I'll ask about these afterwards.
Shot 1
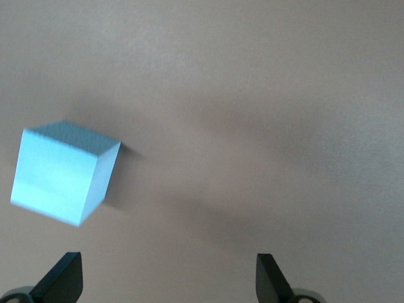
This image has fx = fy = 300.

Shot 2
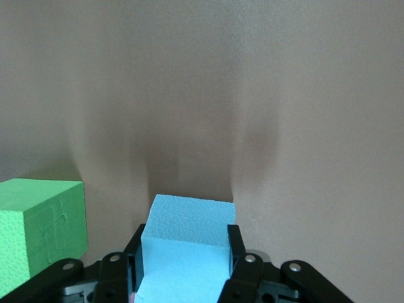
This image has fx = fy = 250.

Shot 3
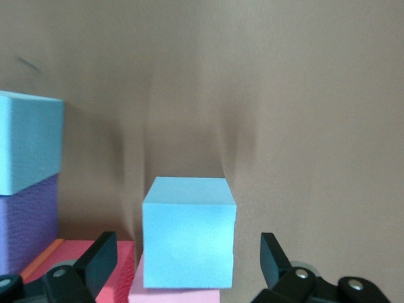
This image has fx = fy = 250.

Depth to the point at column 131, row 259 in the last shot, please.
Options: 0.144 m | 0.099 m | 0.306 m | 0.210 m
0.210 m
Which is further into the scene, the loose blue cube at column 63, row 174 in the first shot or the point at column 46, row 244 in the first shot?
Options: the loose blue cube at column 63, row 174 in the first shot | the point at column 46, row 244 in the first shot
the point at column 46, row 244 in the first shot
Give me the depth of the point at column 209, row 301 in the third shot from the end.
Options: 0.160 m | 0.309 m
0.309 m
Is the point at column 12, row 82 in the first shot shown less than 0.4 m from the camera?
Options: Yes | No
Yes
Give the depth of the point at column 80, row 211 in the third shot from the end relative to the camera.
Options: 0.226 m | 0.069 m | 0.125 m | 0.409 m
0.226 m
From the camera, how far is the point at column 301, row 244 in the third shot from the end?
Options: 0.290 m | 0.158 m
0.290 m
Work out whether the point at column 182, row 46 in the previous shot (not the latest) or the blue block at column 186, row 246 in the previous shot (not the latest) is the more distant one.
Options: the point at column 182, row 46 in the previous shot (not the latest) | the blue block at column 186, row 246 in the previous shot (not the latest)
the point at column 182, row 46 in the previous shot (not the latest)
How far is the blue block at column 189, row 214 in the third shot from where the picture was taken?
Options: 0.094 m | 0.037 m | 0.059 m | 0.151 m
0.151 m
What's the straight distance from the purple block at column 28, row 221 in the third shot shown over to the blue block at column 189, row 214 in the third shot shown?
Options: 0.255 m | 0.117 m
0.117 m
